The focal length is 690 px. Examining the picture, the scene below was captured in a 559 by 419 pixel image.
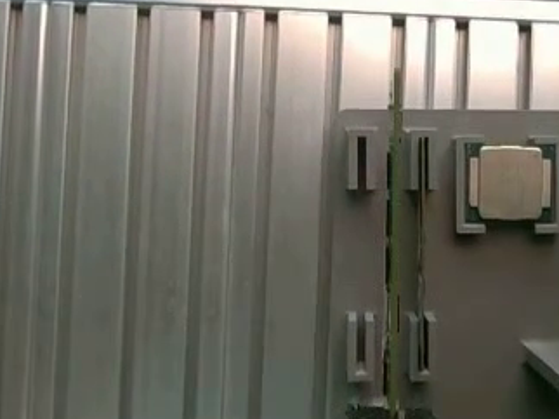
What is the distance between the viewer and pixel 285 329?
425 millimetres

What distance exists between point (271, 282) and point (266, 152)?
0.080 m

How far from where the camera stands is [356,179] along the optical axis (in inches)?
15.52

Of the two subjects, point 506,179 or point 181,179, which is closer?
point 506,179

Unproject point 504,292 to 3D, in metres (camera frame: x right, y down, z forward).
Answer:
(0.137, 0.051, 0.407)

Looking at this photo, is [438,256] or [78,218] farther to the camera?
[78,218]

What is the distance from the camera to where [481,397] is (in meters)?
0.409

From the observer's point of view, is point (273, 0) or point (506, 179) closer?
point (506, 179)

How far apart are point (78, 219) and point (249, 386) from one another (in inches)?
5.75

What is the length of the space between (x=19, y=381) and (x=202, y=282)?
0.415 ft

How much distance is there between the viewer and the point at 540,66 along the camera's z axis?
0.410 metres

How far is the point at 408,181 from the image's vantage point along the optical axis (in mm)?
406

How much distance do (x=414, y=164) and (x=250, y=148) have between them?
102 mm

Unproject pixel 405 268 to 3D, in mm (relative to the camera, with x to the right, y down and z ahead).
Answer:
(76, 36, 410)

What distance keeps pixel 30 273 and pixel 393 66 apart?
257 millimetres

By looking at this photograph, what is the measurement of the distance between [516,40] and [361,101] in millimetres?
105

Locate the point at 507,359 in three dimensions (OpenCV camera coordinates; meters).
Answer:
(0.139, 0.091, 0.408)

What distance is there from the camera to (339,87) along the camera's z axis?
1.389ft

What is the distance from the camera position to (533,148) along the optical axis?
392 mm

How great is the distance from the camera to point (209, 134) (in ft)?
1.408

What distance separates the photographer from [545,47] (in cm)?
41.0
